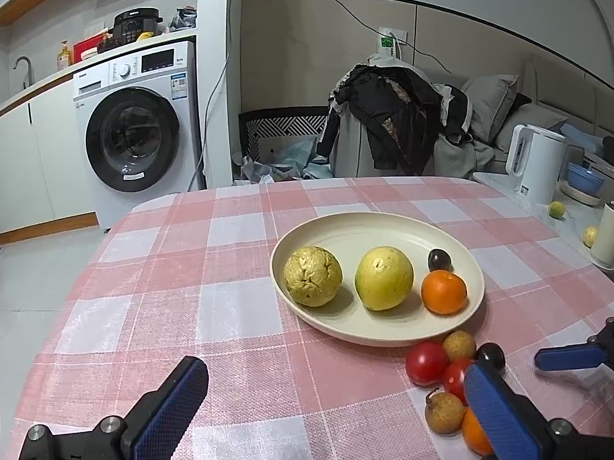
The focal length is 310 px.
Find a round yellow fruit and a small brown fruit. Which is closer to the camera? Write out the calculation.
Round yellow fruit: at (383, 278), depth: about 23.1 cm
Small brown fruit: at (444, 411), depth: about 15.9 cm
Compare the depths: 15.9 < 23.1
Answer: small brown fruit
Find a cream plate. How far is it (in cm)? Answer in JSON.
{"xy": [347, 235], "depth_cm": 34.4}
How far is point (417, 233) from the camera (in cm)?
34.3
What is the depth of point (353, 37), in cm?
139.9
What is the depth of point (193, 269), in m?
0.298
